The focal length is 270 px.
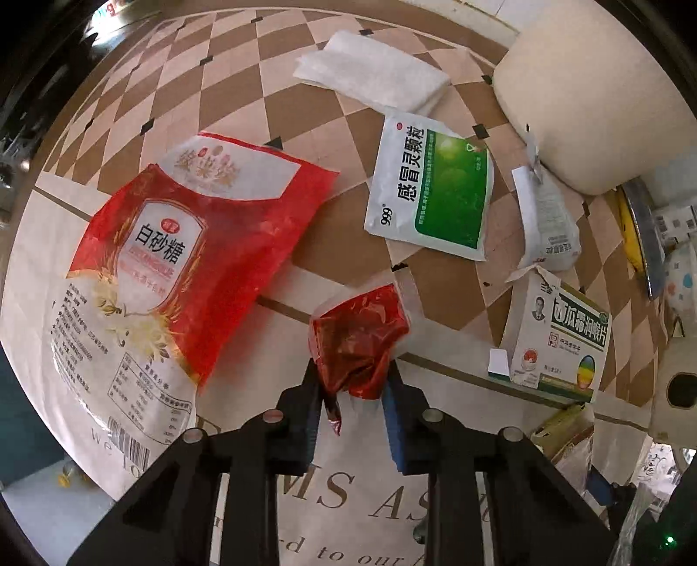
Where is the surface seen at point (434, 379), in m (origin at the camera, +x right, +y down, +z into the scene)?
(0.048, 0.047, 0.139)

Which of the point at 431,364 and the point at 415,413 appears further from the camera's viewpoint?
the point at 431,364

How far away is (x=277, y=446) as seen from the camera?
67 millimetres

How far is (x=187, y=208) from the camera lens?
0.423ft

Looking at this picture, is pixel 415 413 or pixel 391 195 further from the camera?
pixel 391 195

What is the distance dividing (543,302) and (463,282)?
0.056 meters

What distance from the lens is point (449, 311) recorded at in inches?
5.61

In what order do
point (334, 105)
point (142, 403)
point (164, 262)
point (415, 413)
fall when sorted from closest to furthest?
1. point (415, 413)
2. point (142, 403)
3. point (164, 262)
4. point (334, 105)

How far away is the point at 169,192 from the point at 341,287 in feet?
0.409

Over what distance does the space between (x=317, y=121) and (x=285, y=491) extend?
232 millimetres

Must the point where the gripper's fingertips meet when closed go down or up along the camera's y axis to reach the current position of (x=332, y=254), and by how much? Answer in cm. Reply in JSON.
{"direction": "up", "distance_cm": 5.6}

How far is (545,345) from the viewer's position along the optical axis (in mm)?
128

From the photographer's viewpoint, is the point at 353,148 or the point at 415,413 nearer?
the point at 415,413

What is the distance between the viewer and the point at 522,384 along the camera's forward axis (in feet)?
0.420

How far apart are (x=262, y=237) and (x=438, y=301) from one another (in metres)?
0.101

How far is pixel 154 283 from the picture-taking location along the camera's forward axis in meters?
0.123

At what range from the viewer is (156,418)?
10.0 centimetres

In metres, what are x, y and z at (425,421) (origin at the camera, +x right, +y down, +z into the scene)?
(0.024, 0.040, 0.074)

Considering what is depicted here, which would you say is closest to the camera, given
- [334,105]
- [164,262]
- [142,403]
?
[142,403]

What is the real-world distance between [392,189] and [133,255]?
16.3cm

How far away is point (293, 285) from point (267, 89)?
0.487 ft

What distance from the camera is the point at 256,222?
132 mm

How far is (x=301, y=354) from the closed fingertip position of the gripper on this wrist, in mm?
25

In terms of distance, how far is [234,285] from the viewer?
4.92 inches

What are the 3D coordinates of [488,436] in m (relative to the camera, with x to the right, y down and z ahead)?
(0.044, 0.045, 0.067)

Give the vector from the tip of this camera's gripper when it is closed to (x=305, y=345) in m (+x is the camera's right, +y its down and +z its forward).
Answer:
(-0.022, -0.009, 0.002)

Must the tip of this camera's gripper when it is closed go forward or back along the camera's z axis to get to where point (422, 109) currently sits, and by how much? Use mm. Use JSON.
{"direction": "forward", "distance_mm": 21}
